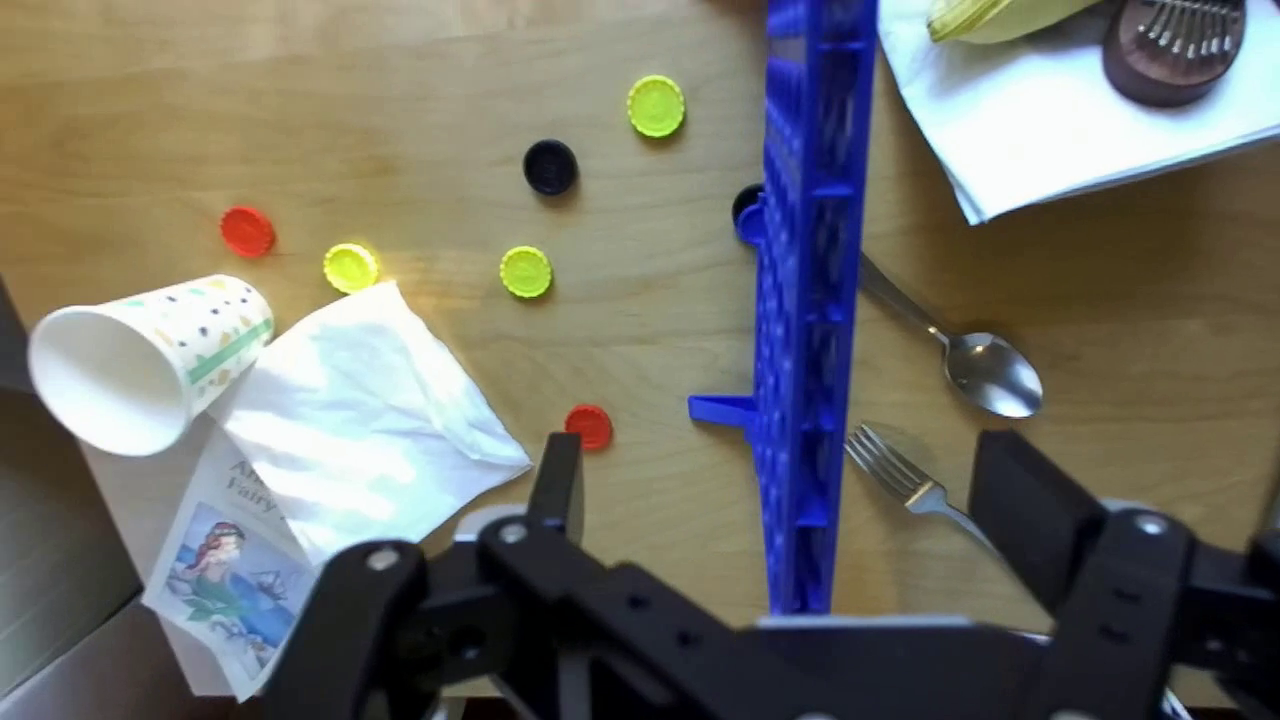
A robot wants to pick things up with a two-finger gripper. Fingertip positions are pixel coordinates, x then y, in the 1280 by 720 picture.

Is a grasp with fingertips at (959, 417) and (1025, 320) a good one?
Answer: Yes

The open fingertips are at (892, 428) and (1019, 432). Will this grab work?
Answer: No

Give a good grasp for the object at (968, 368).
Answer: [[945, 400], [1029, 336]]

